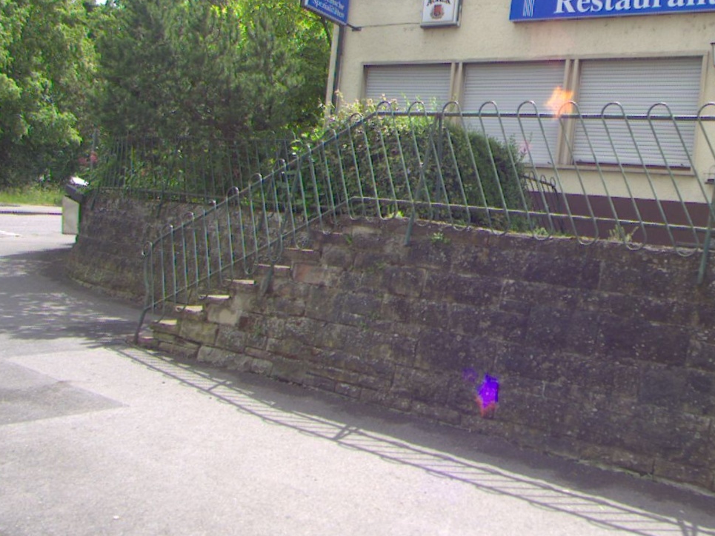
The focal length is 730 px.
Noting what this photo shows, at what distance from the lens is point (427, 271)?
18.8 feet

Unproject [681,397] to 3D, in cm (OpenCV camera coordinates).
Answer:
(202, 78, 430)

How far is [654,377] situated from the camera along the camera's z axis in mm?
4448

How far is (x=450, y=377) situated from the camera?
17.8 feet

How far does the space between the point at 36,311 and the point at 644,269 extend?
6959 mm

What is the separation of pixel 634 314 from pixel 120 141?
9.14 metres

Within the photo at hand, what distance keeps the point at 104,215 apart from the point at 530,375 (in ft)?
26.3

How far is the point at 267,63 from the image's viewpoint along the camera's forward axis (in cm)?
903

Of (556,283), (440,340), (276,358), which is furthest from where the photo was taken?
(276,358)

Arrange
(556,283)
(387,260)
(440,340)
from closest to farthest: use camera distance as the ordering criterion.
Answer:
(556,283)
(440,340)
(387,260)

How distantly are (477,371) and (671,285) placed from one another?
5.01ft

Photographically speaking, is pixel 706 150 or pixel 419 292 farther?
pixel 706 150

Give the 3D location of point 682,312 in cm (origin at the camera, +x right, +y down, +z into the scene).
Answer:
(208, 28, 442)

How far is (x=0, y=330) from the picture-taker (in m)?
7.78

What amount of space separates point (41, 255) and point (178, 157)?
15.3 ft

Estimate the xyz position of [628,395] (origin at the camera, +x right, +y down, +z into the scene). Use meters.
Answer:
(1.75, 0.80, 4.52)

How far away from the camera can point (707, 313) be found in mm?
4296

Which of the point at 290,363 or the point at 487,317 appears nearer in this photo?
the point at 487,317

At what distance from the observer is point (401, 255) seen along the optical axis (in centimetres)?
597

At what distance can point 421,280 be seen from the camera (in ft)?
18.8

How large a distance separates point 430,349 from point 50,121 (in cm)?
2932

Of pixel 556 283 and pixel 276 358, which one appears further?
pixel 276 358

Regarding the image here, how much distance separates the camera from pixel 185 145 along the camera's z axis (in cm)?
1045
